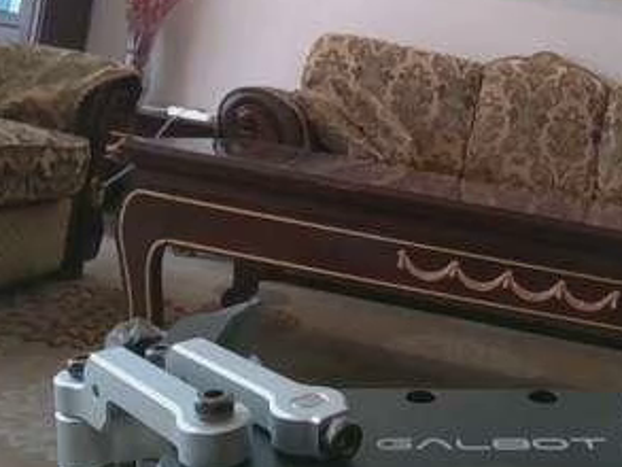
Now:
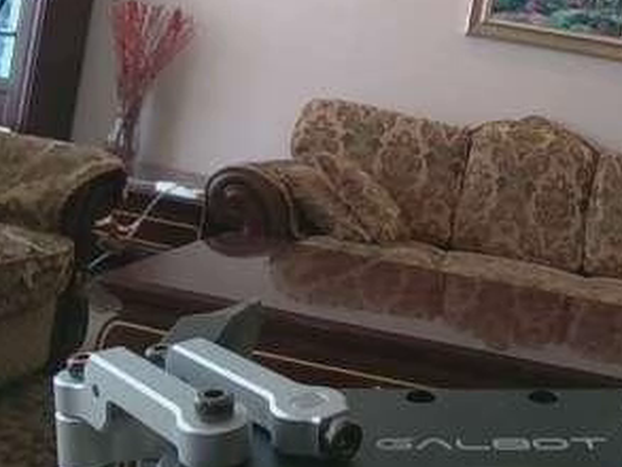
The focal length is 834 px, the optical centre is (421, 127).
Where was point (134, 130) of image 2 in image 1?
[145, 67]
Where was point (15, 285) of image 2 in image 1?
[33, 170]
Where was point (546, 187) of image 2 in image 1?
[559, 118]
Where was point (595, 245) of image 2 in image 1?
[608, 174]
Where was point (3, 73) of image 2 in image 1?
[13, 8]
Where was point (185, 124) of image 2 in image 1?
[195, 63]
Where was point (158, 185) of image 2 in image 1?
[170, 110]
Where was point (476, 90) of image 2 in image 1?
[487, 27]
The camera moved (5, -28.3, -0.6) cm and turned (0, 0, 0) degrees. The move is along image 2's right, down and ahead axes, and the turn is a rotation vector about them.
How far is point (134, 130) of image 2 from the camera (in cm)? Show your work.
Match in image 1: (145, 67)
Lens distortion: small
Corrected for the turn = (145, 67) rotated by (0, 0, 0) degrees = (145, 67)
Shift in y = 67 - 130 = -63 px
Pixels from centre = 67 - 127 = -60 px
Depth = (focal length * move down - pixels from centre * move ahead) / shift = (834 * (-28.3) - (-60) * (-0.6)) / (-63) = (-23602.2 - 36) / (-63) = -23638.2 / (-63) = 375.2 cm
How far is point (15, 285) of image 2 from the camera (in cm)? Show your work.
Match in image 1: (33, 170)
Lens distortion: small
Corrected for the turn = (33, 170) rotated by (0, 0, 0) degrees = (33, 170)
Shift in y = 170 - 285 = -115 px
Pixels from centre = 170 - 127 = 43 px
Depth = (focal length * move down - pixels from centre * move ahead) / shift = (834 * (-28.3) - 43 * (-0.6)) / (-115) = (-23602.2 - (-25.8)) / (-115) = -23576.4 / (-115) = 205.0 cm
